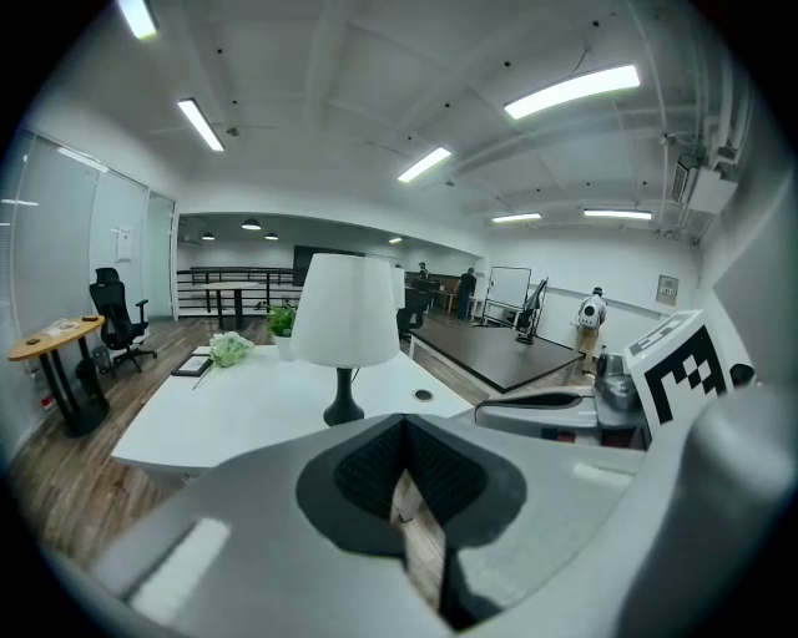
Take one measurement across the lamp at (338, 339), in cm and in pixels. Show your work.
Real span ≈ 17.8 cm
Edges: (292, 339), (397, 339)
Span in the image = 397 - 292 = 105 px
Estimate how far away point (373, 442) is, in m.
0.077
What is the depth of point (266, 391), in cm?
43.2
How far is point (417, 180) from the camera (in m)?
3.458
